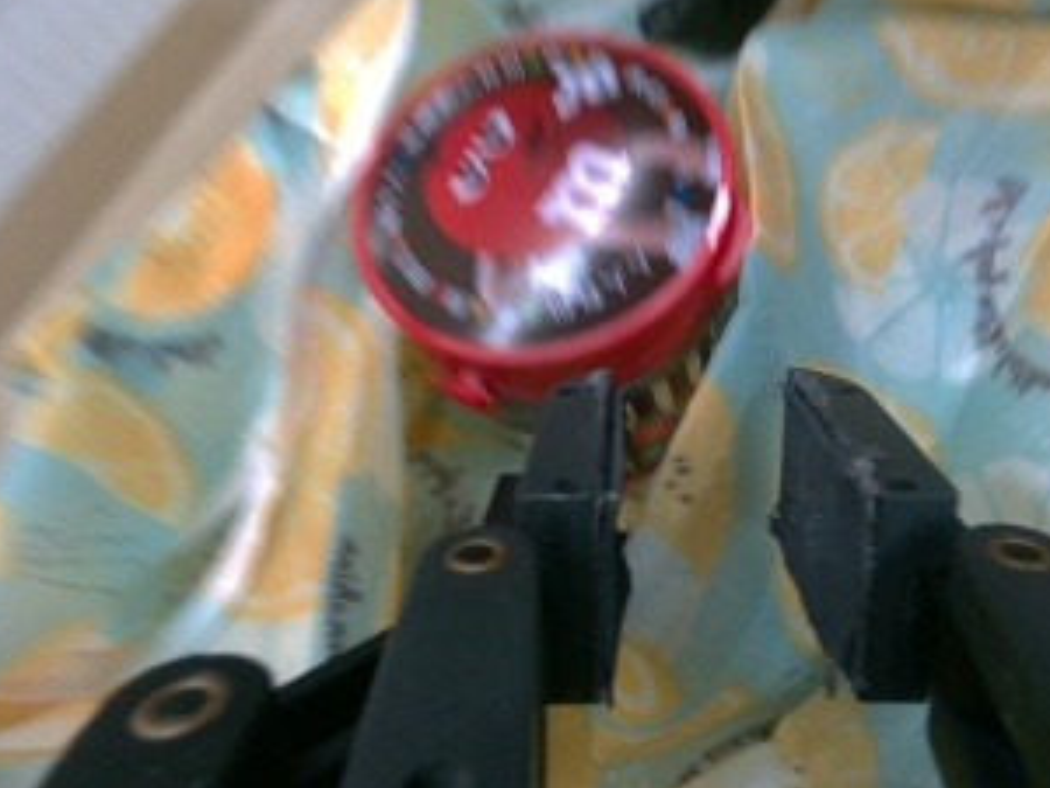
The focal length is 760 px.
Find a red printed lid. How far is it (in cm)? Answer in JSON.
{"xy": [551, 225], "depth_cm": 11.9}
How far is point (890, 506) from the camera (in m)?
0.073
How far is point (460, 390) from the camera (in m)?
0.120
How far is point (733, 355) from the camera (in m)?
0.132
